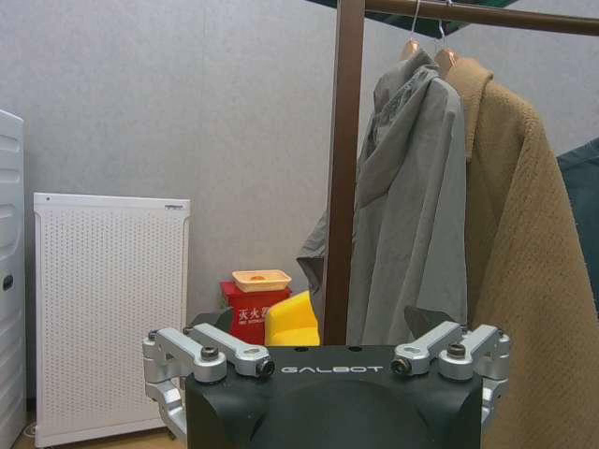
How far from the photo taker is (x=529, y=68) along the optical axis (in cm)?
138.9

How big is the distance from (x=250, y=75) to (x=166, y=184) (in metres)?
0.712

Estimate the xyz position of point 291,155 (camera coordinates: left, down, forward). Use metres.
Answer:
(0.051, -0.414, 2.065)

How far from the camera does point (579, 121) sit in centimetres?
133.6

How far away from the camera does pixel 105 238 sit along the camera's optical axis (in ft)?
4.659

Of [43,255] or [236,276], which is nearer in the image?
[43,255]

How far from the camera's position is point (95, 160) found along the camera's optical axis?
5.578 feet

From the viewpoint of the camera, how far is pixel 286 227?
211.4 cm

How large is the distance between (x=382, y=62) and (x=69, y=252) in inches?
73.88

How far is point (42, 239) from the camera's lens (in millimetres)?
1323

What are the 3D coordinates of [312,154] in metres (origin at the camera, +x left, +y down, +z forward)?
(-0.065, -0.429, 2.113)

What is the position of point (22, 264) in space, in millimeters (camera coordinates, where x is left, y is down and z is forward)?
(1147, 142, 1509)

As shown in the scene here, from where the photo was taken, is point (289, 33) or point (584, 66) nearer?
point (584, 66)

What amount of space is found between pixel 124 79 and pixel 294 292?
1.402 m

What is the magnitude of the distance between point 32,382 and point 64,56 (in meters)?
1.452

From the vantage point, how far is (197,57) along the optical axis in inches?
70.74

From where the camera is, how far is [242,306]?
6.113 feet

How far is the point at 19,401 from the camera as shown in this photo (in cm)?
152.5

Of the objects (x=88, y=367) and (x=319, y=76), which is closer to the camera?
(x=88, y=367)

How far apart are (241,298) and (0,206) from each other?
1.043 meters

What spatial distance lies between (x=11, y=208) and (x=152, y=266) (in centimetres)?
54.6
